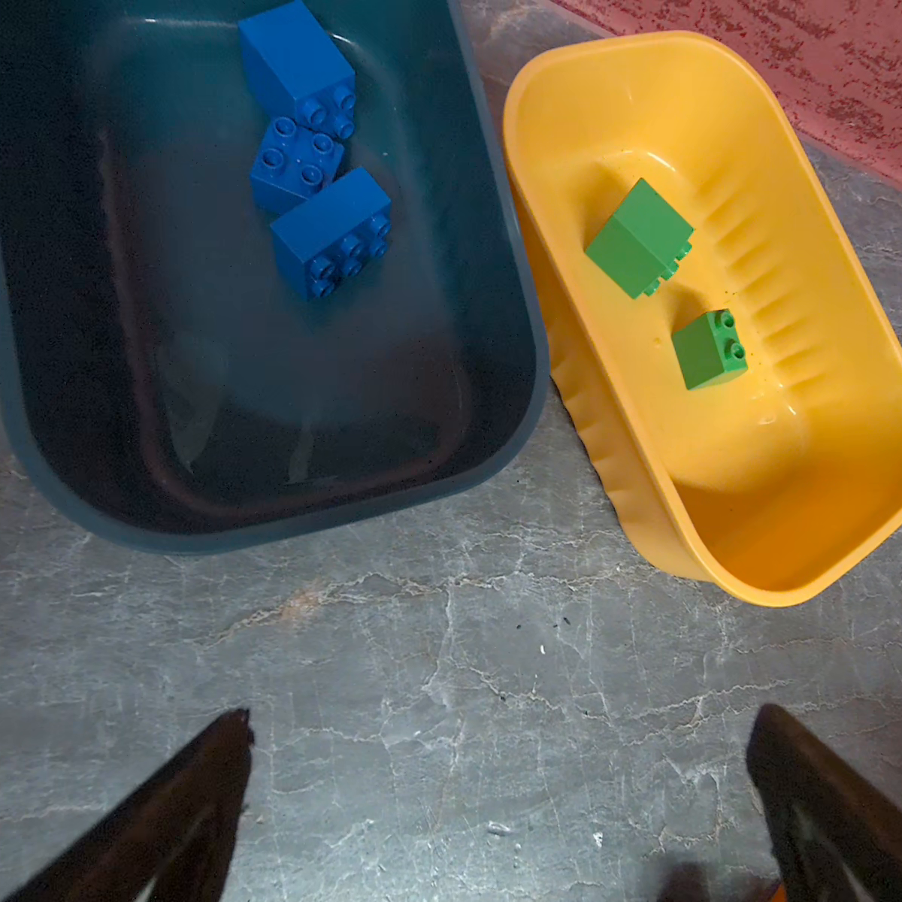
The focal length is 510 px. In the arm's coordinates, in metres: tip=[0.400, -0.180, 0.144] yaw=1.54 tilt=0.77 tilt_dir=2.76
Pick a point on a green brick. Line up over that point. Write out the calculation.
Green brick: at (709, 346)
Spot straight below the gripper: (399, 652)
Gap right in the image ≈ 0.150 m
Gap up in the image ≈ 0.138 m
Image right, in the arm's axes = (cos(yaw), sin(yaw)) = (cos(1.54), sin(1.54)) = (0.031, 1.000)
Image up, in the arm's axes = (-sin(yaw), cos(yaw)) = (-1.000, 0.031)
Move = gap right × image right + gap up × image up = 0.150 × (0.031, 1.000) + 0.138 × (-1.000, 0.031) = (-0.133, 0.154) m
Goal = tip + move = (0.400, -0.180) + (-0.133, 0.154) = (0.267, -0.026) m
Length of the move = √((-0.133)² + 0.154²) = 0.203 m
Lined up before the move (within 0.02 m)? 0.203 ≥ 0.02, so no
